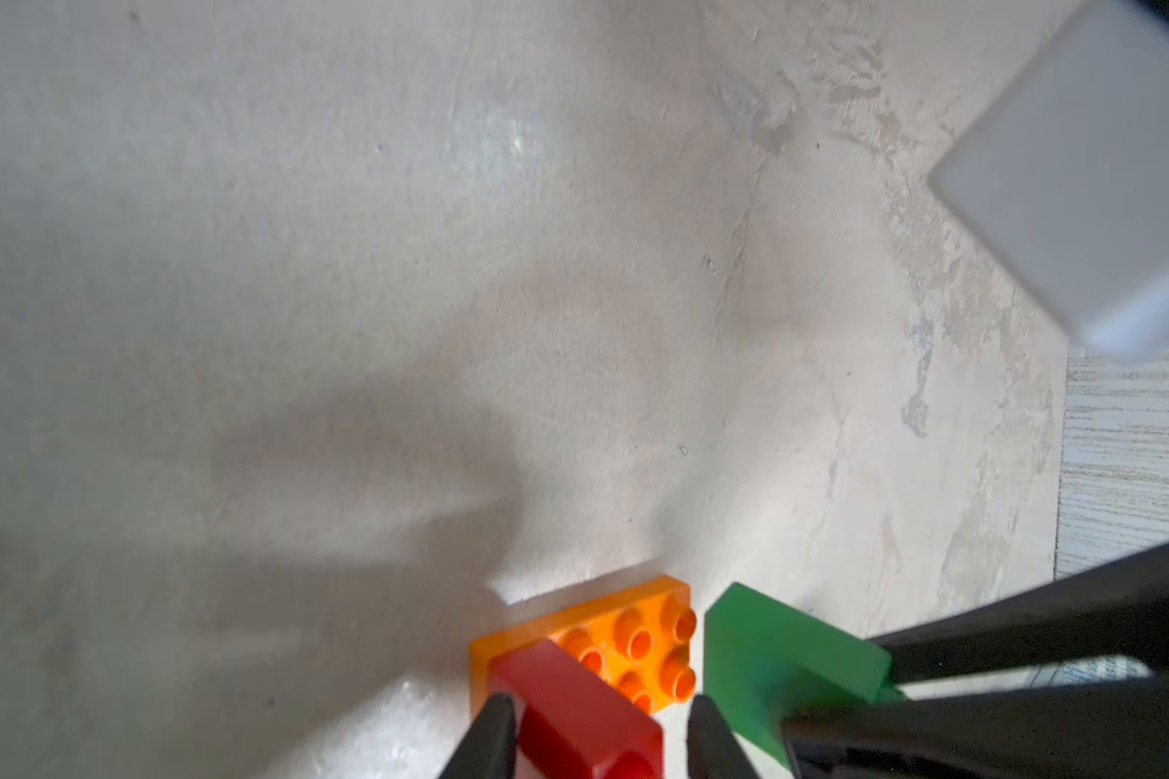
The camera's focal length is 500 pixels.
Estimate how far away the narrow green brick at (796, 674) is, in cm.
12.3
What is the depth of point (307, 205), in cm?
8.6
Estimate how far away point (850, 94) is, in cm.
18.9
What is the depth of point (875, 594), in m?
0.229
